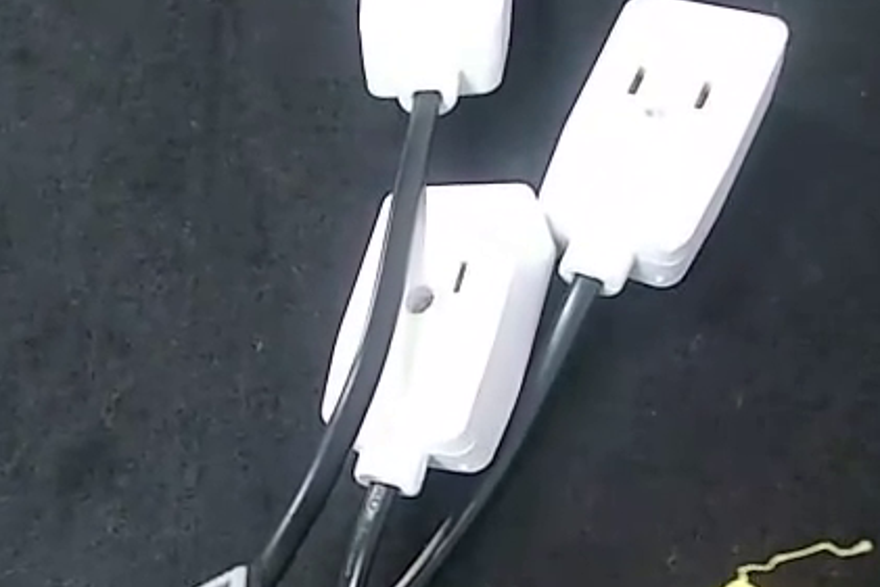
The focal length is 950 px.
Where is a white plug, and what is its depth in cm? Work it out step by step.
Location: (672, 103)
Edge pixels: (593, 277), (715, 6)
Size in pixels = sqrt((715 - 593)^2 + (277 - 6)^2) = 297 px
Real size: about 5.4 cm
Depth = focal length * real size / size in pixels = 950 * 5.4 / 297 = 17.3 cm
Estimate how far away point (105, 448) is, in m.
0.188
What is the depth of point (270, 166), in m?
0.203
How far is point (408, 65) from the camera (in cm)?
18.3
